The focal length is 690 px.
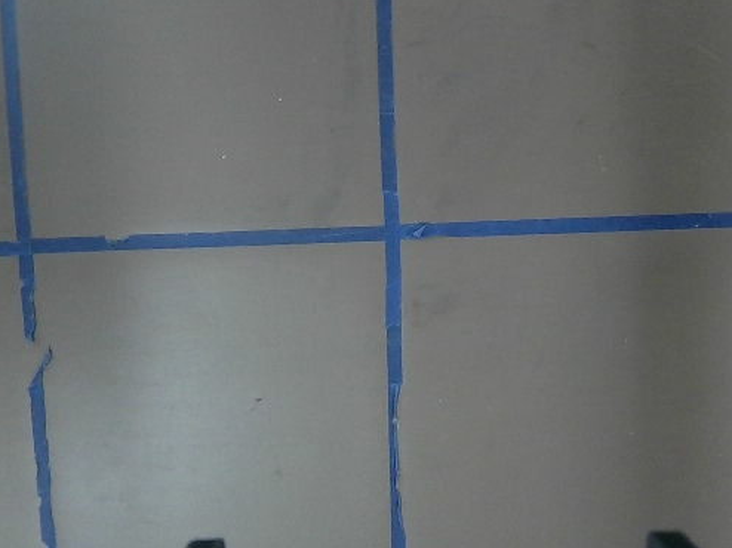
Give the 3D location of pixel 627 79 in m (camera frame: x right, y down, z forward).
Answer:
(0.166, -0.124, 0.440)

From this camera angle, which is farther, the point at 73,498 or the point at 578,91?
the point at 73,498

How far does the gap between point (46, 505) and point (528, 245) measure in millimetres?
374

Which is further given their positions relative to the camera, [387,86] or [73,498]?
[73,498]

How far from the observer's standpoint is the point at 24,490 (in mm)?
475

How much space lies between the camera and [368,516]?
1.536 ft

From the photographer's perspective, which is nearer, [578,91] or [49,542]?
[578,91]

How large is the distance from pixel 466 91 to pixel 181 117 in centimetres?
18.3

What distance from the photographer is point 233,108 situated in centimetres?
45.0

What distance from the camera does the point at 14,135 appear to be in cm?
45.6

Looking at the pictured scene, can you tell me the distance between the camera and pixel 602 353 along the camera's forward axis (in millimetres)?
454

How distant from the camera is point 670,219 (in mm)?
446

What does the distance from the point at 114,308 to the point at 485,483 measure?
276 millimetres

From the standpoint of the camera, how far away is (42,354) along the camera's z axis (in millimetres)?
467

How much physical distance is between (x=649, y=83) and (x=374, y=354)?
0.815 ft

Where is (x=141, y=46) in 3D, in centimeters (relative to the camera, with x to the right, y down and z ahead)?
(-14.3, -14.5, 44.9)

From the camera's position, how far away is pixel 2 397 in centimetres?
47.0

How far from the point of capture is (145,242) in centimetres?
45.8

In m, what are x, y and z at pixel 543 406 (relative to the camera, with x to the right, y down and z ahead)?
(0.119, 0.089, 0.458)

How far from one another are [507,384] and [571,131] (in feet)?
0.559

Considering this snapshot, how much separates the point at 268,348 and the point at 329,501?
0.373 ft
